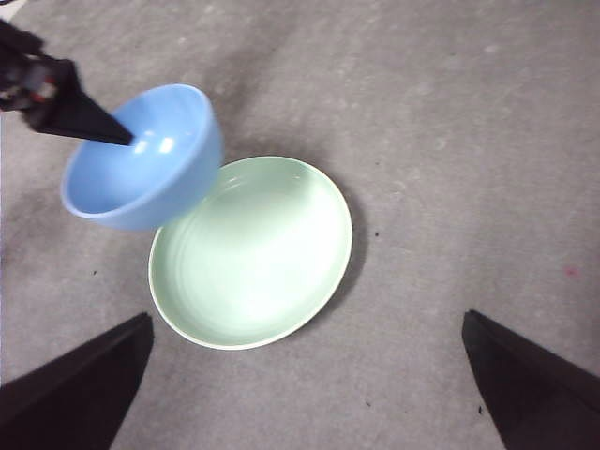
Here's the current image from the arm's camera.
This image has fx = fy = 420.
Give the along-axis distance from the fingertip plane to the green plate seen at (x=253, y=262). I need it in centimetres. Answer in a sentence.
To be level with the green plate seen at (x=253, y=262), the gripper must still advance 26.3 centimetres.
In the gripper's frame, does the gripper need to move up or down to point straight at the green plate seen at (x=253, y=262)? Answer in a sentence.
In the tool frame, the vertical direction toward the green plate seen at (x=253, y=262) is down.
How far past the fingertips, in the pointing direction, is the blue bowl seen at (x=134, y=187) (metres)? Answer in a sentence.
The approach depth from the fingertips to the blue bowl seen at (x=134, y=187) is about 0.270 metres.
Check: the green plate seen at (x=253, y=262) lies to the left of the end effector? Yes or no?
Yes
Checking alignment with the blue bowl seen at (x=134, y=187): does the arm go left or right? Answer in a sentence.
To reach the blue bowl seen at (x=134, y=187), the hand has to go left.
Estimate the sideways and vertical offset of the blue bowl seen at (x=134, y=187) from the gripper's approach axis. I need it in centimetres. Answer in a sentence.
The alignment correction needed for the blue bowl seen at (x=134, y=187) in the end effector's frame is 15.9 centimetres left and 3.7 centimetres down.
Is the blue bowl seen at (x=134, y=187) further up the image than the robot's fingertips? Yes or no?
Yes.
